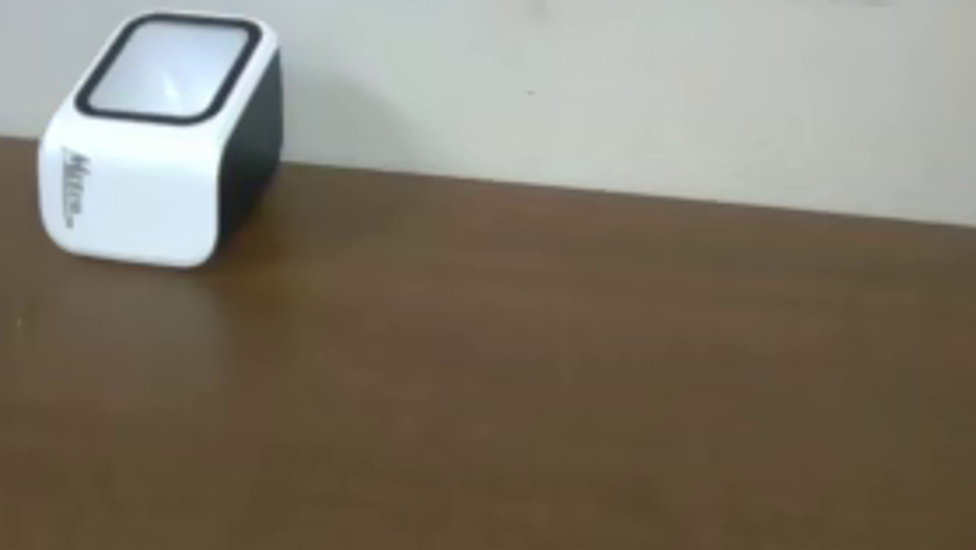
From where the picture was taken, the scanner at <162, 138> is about 52.4 cm away.
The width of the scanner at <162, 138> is 11.6 cm.
